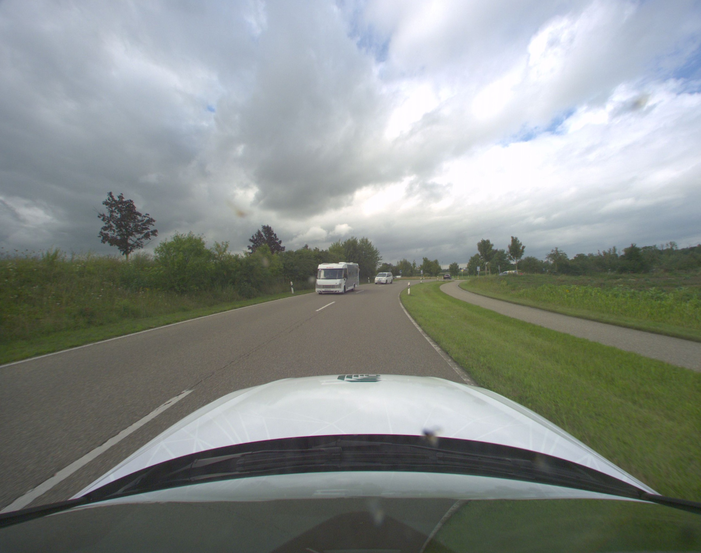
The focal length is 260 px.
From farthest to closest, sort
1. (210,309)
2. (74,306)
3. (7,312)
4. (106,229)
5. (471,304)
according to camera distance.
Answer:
(106,229) → (471,304) → (210,309) → (74,306) → (7,312)

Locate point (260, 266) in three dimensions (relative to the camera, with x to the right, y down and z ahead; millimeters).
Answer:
(-8167, -725, 22564)

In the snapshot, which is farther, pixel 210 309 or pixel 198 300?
pixel 198 300

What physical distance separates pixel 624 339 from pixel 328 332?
23.8ft

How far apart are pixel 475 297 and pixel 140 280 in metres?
19.3

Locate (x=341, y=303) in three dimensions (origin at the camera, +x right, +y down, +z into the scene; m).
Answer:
(-0.78, 1.52, 14.30)

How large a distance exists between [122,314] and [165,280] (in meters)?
4.22

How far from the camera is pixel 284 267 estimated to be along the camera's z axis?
1063 inches

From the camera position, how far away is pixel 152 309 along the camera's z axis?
10543 millimetres

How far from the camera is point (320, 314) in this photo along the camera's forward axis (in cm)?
1017

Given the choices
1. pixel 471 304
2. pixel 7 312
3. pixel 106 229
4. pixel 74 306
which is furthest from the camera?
pixel 106 229

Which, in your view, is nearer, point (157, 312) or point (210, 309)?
point (157, 312)

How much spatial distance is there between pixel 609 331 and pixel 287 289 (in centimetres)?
2173

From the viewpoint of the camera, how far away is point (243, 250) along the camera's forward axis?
21248 millimetres

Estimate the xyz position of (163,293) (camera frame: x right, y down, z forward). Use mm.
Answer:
(-9250, 906, 12661)

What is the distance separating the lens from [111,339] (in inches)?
248

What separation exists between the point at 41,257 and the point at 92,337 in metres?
9.92

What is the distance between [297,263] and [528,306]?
22.3 metres

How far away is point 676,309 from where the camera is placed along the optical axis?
861 centimetres

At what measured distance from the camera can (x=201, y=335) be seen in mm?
6650

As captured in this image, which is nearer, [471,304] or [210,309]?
[210,309]

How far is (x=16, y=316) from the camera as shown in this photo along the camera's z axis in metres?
6.82

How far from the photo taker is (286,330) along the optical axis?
23.9 ft
